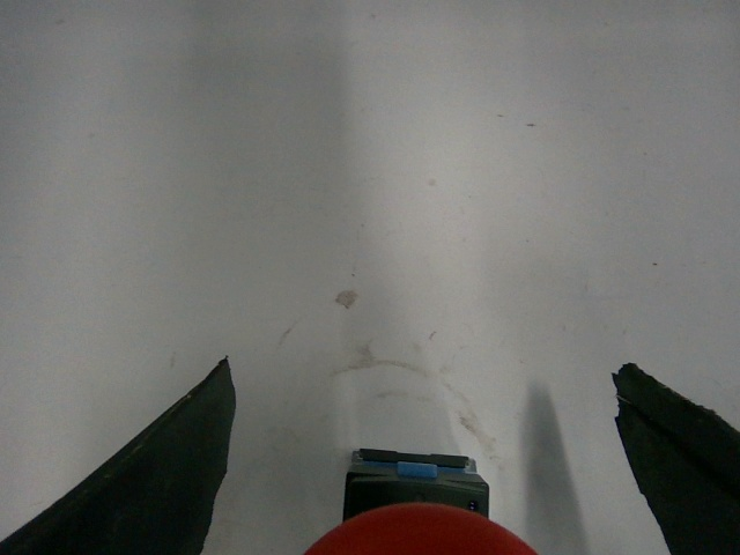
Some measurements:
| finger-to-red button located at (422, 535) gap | 4 cm |
